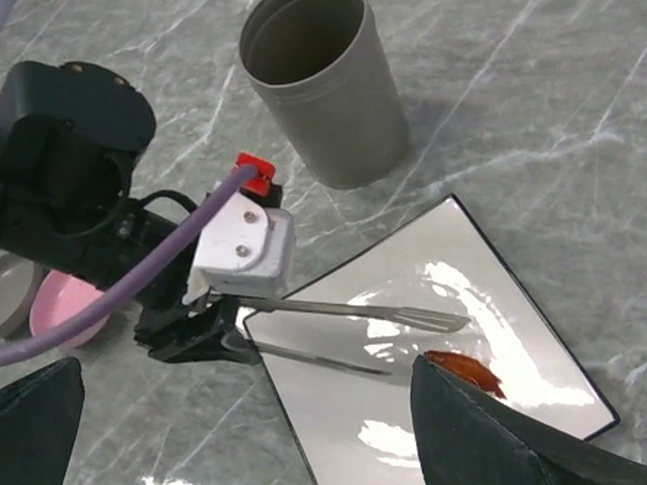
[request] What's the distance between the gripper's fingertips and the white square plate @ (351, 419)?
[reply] 33.0cm
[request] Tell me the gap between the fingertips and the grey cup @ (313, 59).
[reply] 42.7cm
